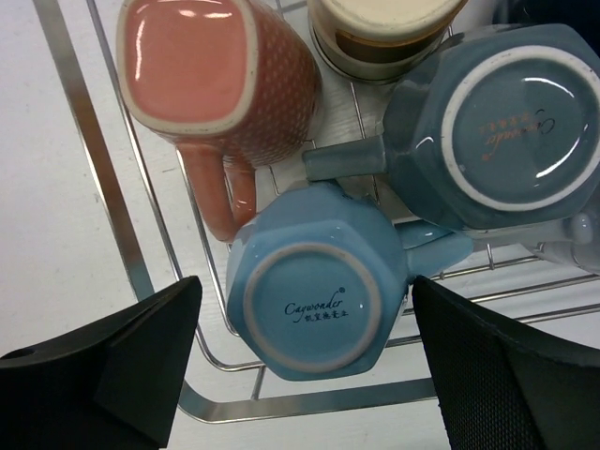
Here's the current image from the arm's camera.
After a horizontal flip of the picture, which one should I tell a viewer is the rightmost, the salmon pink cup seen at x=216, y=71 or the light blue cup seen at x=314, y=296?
the salmon pink cup
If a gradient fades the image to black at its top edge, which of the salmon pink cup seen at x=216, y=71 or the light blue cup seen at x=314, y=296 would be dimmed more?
the salmon pink cup
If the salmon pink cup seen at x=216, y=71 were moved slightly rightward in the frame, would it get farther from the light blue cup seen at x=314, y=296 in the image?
no
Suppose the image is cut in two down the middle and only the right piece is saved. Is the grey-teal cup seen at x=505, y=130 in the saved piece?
yes
